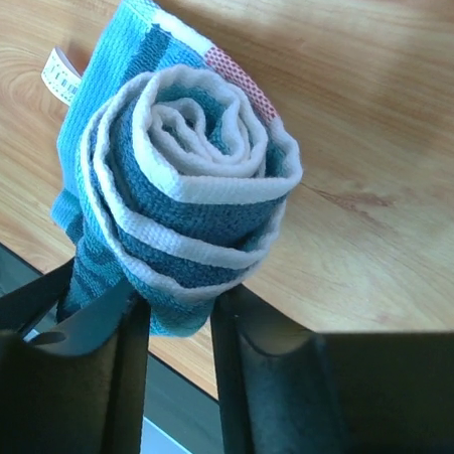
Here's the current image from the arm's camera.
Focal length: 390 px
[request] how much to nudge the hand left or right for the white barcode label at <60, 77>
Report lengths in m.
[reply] left: 0.049 m
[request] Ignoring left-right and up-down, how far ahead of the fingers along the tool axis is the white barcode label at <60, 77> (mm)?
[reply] 61 mm
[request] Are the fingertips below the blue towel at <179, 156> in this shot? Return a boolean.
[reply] true
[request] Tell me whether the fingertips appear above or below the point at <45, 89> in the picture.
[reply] below
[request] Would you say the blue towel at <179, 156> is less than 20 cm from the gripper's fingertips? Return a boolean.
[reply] true
